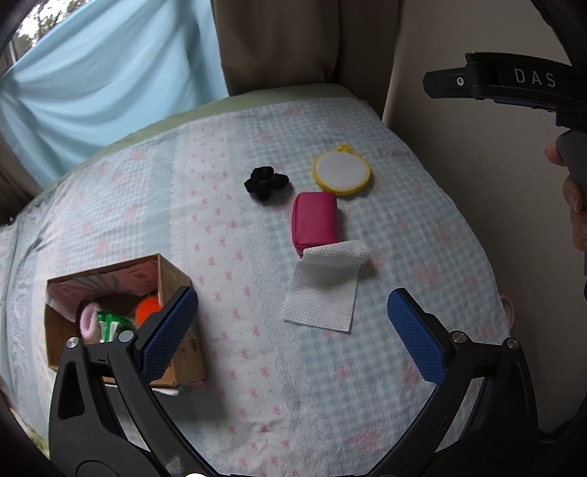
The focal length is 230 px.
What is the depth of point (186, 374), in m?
0.20
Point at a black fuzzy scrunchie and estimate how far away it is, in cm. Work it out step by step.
Pixel: (266, 182)
Opposite edges: (255, 196), (274, 172)
Span in the image = sqrt((274 - 255)^2 + (196 - 172)^2) = 31 px
Actual span: about 5.4 cm
Distance from the camera = focal length * actual span / span in the image = 230 * 5.4 / 31 = 40.1 cm
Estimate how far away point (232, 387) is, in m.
0.25
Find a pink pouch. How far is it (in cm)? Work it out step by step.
Pixel: (314, 220)
Opposite edges: (290, 225), (338, 221)
Span in the image = sqrt((338 - 290)^2 + (225 - 221)^2) = 48 px
Actual span: about 7.1 cm
Distance from the camera = focal length * actual span / span in the image = 230 * 7.1 / 48 = 34.0 cm
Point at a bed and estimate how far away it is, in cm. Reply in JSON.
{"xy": [422, 228], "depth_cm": 35.5}
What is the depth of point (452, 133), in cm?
46.5
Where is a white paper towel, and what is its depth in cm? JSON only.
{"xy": [325, 290], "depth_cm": 31.7}
